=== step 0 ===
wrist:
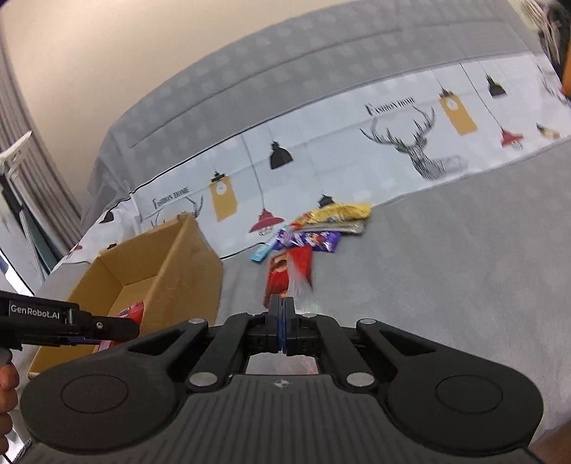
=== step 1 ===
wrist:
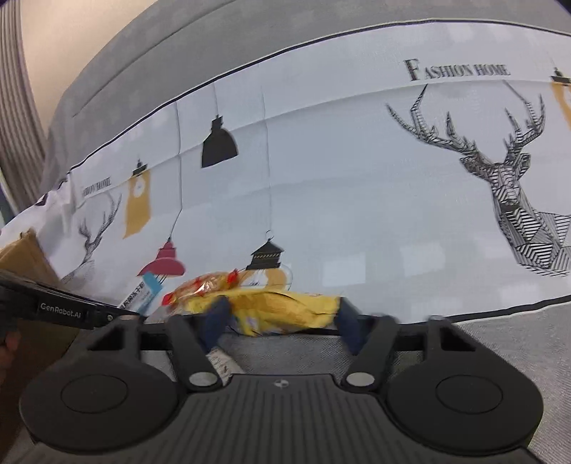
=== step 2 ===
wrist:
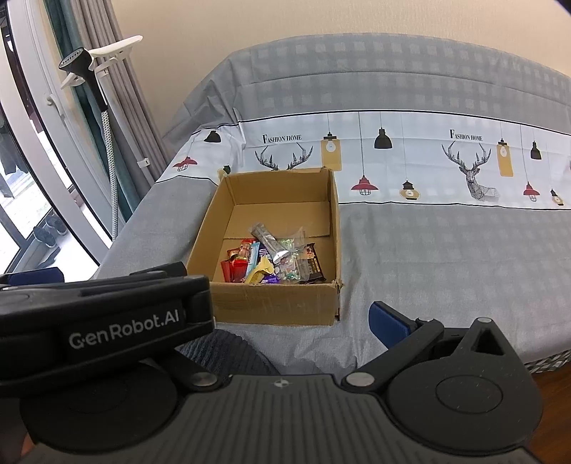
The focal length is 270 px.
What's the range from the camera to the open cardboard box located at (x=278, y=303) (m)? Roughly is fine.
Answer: 0.47 m
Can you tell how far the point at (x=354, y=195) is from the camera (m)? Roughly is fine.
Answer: 0.75 m
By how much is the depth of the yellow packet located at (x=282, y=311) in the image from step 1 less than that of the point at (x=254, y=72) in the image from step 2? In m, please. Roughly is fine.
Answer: 0.60 m
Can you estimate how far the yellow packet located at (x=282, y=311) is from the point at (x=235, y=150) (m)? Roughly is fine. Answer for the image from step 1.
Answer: 0.22 m
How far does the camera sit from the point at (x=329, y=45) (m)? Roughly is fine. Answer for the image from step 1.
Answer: 0.24 m
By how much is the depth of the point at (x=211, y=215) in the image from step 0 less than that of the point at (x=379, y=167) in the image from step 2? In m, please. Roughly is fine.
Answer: 0.11 m
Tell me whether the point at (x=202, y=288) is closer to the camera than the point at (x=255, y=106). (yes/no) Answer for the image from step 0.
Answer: Yes
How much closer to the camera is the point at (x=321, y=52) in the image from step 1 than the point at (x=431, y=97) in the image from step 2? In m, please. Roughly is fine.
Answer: 0.41 m
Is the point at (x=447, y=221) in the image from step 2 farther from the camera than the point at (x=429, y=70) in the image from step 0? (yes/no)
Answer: Yes
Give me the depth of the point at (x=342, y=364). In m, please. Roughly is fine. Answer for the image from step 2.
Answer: 0.44 m
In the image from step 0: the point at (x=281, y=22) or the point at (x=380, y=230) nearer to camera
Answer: The point at (x=380, y=230)
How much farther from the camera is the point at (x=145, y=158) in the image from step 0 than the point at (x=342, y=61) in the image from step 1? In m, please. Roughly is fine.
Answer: 0.44 m
